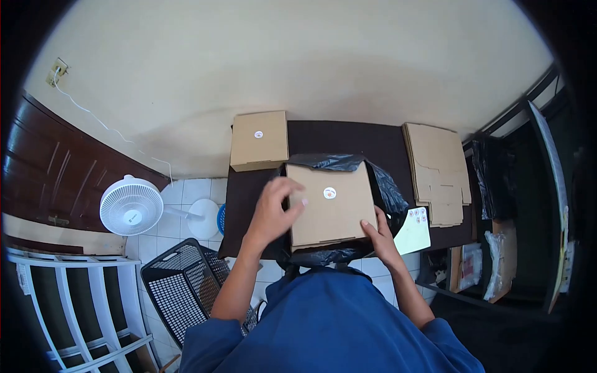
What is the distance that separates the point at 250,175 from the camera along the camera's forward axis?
664 mm

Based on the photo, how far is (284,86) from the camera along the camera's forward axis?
66.6 cm

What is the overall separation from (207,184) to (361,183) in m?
1.33

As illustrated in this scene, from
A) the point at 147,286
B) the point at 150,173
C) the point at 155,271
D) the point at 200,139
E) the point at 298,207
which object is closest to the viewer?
the point at 298,207

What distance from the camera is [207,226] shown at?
4.491ft

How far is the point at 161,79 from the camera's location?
0.75 m

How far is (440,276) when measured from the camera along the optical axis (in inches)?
41.56

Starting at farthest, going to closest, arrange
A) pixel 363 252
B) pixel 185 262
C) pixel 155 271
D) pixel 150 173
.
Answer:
pixel 150 173 → pixel 185 262 → pixel 155 271 → pixel 363 252

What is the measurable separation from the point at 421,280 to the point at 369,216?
47.27 inches

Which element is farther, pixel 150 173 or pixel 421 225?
pixel 150 173

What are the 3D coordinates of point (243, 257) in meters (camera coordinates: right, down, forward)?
(-0.098, 0.116, 0.348)

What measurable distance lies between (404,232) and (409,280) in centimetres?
33.7

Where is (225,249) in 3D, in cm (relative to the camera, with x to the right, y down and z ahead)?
(-25.2, 18.9, 64.6)

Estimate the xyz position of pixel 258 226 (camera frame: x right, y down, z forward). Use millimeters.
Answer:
(-67, 54, 351)

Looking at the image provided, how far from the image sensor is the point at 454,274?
0.79 metres

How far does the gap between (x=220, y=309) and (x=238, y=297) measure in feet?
0.18

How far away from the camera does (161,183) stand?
1.33 meters

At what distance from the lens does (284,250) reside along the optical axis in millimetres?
480

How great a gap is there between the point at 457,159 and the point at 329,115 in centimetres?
63.1

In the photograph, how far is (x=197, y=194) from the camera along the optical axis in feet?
4.64

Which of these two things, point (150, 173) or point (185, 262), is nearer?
point (185, 262)

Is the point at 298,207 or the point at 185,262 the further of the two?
the point at 185,262

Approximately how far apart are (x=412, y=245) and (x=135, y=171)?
5.579ft
